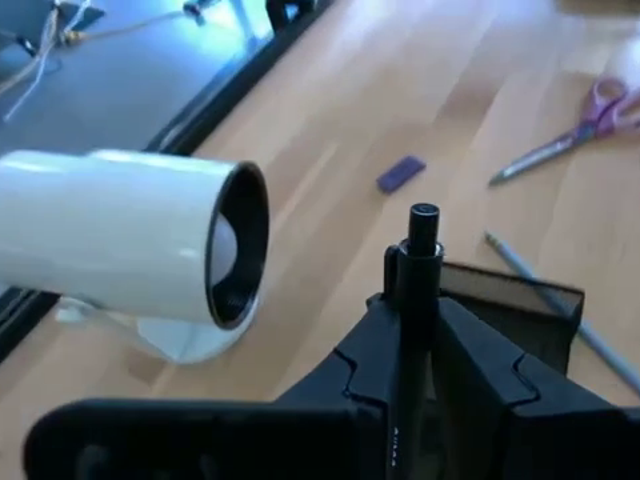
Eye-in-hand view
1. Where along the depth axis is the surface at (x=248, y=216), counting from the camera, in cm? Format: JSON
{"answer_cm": 31.9}
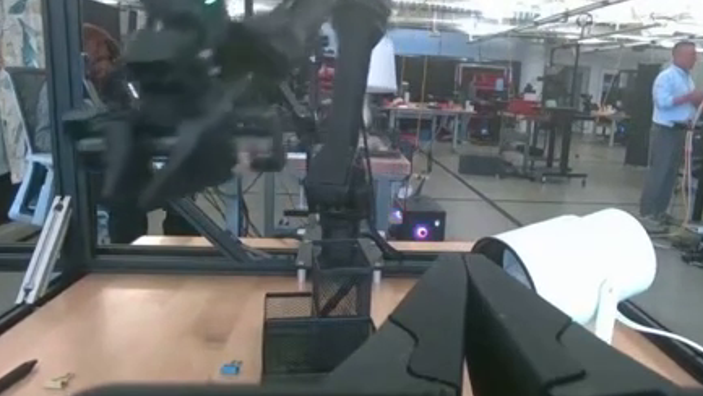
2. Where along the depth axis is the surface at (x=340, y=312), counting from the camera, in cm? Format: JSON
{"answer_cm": 62.6}
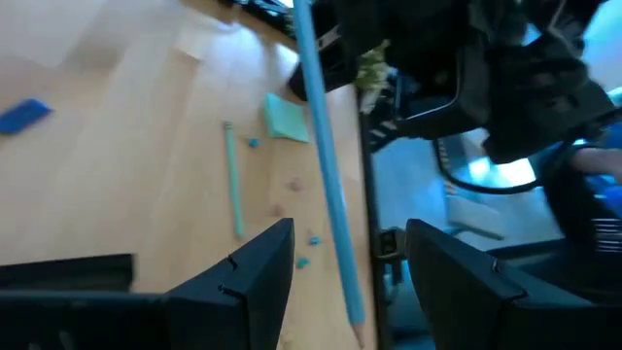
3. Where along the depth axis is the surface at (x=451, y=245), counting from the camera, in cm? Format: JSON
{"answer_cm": 8.1}
